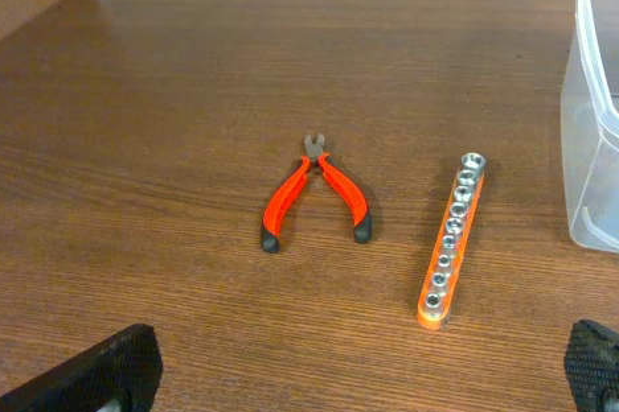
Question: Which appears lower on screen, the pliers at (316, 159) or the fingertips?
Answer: the fingertips

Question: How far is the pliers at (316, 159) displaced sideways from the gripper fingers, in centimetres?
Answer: left 3.7

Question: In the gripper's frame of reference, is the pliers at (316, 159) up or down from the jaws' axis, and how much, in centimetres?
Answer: down 4.6

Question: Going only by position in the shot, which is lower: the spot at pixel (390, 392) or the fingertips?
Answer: the spot at pixel (390, 392)

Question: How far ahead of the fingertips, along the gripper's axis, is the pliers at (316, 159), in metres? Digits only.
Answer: 0.229

